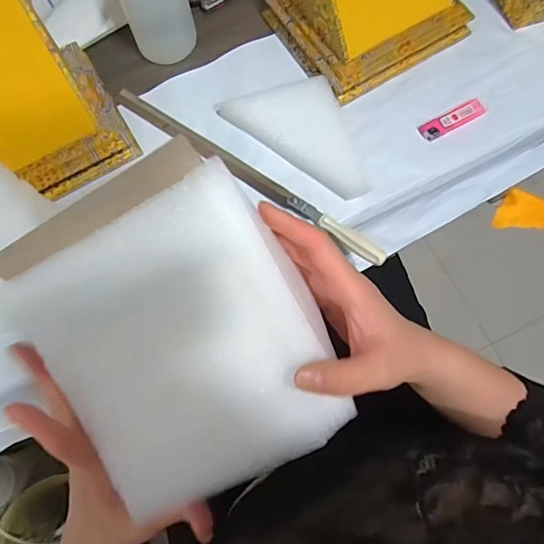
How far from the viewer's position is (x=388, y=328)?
0.310m

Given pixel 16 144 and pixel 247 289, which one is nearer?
pixel 247 289

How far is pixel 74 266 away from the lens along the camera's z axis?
0.279 metres

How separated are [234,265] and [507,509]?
206 mm

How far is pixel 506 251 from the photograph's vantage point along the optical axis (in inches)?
48.41

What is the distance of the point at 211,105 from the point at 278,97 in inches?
3.46

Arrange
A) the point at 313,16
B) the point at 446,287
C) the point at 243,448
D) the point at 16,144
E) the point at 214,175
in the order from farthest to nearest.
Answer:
the point at 446,287, the point at 313,16, the point at 16,144, the point at 243,448, the point at 214,175

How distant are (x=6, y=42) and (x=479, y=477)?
51.6 cm

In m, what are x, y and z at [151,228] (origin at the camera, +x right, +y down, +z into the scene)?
(-0.074, -0.027, 0.270)

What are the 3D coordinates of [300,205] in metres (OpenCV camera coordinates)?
(0.030, -0.074, 0.490)

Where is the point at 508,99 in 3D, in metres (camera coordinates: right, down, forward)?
(0.282, -0.207, 0.533)

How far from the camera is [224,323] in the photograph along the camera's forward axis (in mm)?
282

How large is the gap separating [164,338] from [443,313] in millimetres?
1027

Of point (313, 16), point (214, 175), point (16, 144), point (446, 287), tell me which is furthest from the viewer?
point (446, 287)

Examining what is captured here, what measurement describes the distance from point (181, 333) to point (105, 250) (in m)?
0.069

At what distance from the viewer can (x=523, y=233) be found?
122.7 centimetres

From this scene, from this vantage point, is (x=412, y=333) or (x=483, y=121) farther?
(x=483, y=121)

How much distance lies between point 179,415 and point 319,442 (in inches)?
3.56

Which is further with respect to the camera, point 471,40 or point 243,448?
point 471,40

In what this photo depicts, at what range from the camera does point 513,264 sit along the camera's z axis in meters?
1.227

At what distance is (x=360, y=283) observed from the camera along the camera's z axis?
307 millimetres

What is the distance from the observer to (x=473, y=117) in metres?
0.520

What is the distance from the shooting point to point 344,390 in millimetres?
273
